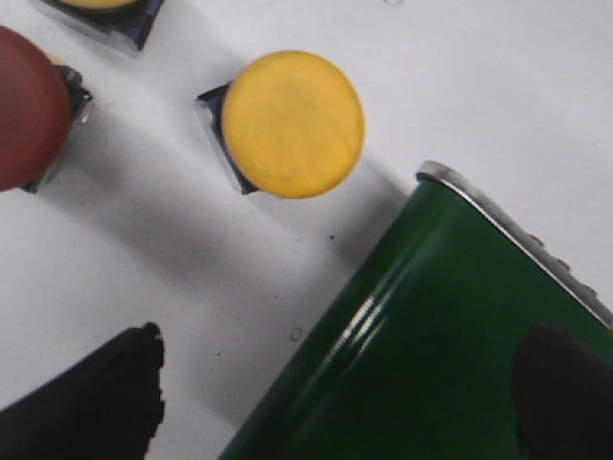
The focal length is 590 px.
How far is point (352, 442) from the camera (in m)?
0.176
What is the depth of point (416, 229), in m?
0.180
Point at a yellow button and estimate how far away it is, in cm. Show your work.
Location: (292, 115)
Endpoints: (292, 52), (292, 198)
Size in the image = 198 - 52 = 146 px
Real size ≈ 3.8 cm
Depth = focal length × real size / size in the image = 590 × 3.8 / 146 = 15.4 cm
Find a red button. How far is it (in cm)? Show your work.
Location: (13, 97)
Endpoints: (14, 32), (14, 186)
Size in the image = 186 - 32 = 154 px
Real size ≈ 3.4 cm
Depth = focal length × real size / size in the image = 590 × 3.4 / 154 = 13.0 cm
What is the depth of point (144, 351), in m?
0.106
